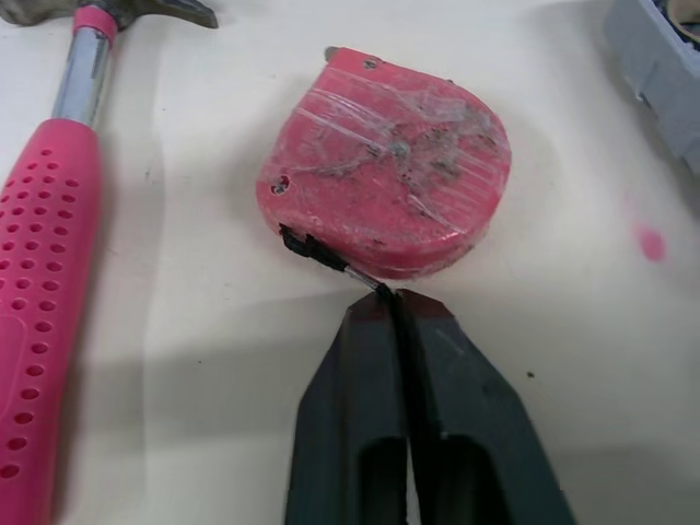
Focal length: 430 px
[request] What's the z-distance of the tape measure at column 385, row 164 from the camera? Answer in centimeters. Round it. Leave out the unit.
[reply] 10
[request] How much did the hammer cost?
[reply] I can't tell the hammer's price from the photo.
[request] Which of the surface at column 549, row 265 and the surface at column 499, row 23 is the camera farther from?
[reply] surface at column 499, row 23
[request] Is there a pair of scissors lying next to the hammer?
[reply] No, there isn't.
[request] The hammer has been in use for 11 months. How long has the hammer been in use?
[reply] The hammer has been in use for 11 months.
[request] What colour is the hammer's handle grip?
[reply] The hammer's grip is pink.
